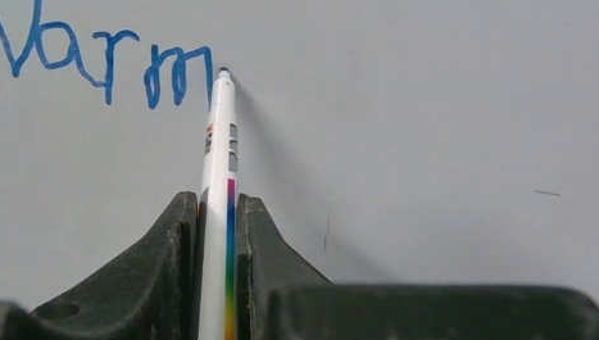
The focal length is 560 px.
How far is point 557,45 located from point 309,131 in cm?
9.6

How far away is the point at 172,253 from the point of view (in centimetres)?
10.3

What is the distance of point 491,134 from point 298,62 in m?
0.082

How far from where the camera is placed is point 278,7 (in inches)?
7.82

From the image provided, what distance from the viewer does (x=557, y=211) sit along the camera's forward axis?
24.3cm

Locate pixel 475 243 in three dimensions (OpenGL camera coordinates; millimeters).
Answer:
(74, -31, -249)

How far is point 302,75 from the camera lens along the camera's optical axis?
21.1cm

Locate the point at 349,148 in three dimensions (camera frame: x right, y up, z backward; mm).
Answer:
(19, 9, -225)

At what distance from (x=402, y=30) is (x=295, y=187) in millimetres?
75

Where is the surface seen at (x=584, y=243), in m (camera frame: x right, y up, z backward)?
(0.120, -0.031, -0.250)

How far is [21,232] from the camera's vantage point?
235 mm

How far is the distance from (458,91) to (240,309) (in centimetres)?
14.1

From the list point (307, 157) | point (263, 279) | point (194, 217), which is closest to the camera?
point (263, 279)

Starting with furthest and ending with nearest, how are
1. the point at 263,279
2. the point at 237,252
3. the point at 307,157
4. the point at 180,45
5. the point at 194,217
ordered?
the point at 307,157
the point at 180,45
the point at 194,217
the point at 237,252
the point at 263,279

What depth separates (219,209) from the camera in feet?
0.453

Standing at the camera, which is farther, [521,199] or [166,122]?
[521,199]

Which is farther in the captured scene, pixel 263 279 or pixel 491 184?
pixel 491 184

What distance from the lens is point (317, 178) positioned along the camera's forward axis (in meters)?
0.231

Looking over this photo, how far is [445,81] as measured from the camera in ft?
0.705

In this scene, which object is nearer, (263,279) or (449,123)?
(263,279)

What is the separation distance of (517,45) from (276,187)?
0.106 m

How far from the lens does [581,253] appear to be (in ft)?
0.830

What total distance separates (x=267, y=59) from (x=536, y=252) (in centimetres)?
14.4
